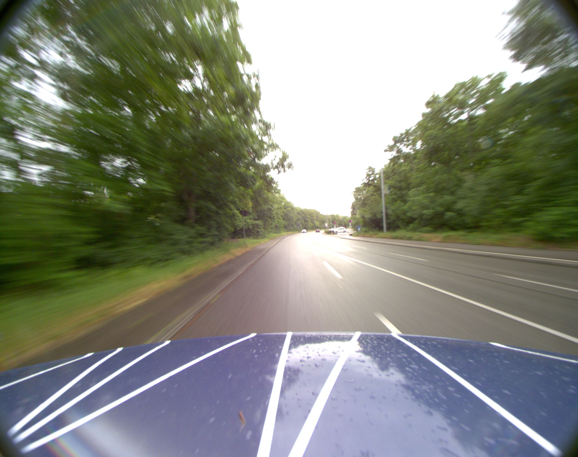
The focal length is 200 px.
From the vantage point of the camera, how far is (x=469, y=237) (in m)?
13.7

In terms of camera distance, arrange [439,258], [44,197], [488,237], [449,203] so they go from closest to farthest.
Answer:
[44,197]
[439,258]
[488,237]
[449,203]

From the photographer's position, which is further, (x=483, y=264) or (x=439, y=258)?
(x=439, y=258)

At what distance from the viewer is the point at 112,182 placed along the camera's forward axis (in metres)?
5.73

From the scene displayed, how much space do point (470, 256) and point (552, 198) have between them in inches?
314

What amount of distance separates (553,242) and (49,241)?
1773cm

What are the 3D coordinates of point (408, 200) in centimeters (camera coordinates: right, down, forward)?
(1454, -365, 2492)

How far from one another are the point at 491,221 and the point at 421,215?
19.5 ft

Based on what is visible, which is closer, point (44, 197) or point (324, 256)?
point (44, 197)

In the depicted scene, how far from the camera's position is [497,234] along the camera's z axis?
13533 millimetres

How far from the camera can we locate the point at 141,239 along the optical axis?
7436 mm

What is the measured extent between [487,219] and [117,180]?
20.6 m

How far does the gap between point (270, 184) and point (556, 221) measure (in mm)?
15115

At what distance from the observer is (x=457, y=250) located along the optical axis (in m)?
12.3

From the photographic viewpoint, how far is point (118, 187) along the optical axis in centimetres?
573

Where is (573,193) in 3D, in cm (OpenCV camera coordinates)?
(1413, -184, 1011)

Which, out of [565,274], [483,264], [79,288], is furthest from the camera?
[483,264]

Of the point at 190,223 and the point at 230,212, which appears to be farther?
the point at 230,212

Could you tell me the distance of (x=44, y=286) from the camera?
4.38 metres

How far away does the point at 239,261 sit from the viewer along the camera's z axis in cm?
1026

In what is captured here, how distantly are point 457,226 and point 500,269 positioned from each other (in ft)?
38.9

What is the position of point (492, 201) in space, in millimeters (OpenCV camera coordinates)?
(13654, -1949, 13715)

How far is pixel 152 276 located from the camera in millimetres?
5926
